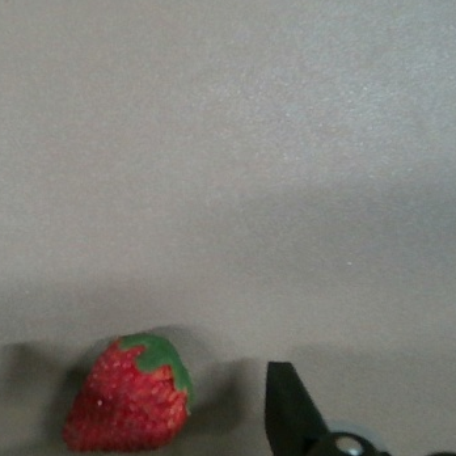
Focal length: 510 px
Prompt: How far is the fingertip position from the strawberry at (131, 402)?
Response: The strawberry at (131, 402) is 2.9 centimeters away.

